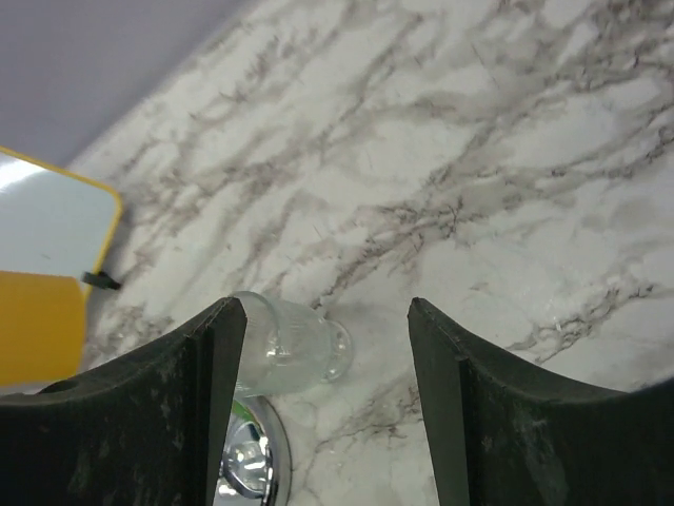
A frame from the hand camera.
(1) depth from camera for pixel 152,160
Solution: Approx. 54.5 cm.
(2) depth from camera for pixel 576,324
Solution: Approx. 27.9 cm.
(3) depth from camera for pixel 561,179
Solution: Approx. 30.5 cm.
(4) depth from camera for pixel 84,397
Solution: Approx. 6.4 cm.
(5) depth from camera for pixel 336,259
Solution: Approx. 37.9 cm.
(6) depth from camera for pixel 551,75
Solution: Approx. 32.6 cm.
